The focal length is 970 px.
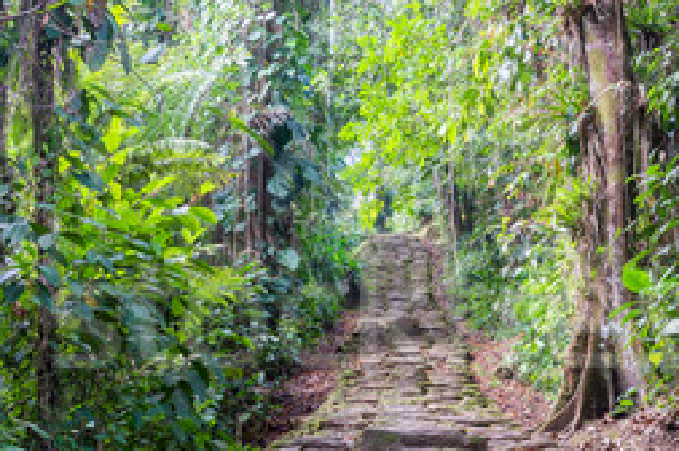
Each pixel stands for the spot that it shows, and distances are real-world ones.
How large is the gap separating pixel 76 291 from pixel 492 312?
971 centimetres

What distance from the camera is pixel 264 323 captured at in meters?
10.4

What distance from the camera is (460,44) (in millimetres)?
9873

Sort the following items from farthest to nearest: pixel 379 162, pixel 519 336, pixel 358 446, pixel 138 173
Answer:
pixel 379 162 > pixel 519 336 > pixel 138 173 > pixel 358 446

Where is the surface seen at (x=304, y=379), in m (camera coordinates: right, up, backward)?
(-0.39, -1.77, -11.02)

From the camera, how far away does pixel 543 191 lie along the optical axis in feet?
28.3

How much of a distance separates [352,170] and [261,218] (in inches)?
83.2

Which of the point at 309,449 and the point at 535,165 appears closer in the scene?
the point at 309,449

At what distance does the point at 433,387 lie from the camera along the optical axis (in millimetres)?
9994

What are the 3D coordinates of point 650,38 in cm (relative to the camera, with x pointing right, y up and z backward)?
(241, 143, -745)

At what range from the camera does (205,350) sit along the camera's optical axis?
6467 millimetres

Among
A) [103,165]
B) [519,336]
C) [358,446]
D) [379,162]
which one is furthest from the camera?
[379,162]

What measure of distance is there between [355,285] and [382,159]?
16.4ft

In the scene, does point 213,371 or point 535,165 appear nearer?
point 213,371

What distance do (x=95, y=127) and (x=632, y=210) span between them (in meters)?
4.09

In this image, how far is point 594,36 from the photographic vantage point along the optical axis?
7.66 m

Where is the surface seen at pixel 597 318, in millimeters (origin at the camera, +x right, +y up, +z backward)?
(2015, -722, -7394)

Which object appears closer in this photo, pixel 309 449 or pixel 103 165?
pixel 103 165

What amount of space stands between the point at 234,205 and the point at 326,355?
9.66ft

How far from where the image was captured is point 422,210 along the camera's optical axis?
20.0 metres

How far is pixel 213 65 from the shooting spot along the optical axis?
1075 centimetres

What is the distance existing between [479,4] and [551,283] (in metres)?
2.52

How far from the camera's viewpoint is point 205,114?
1041 cm
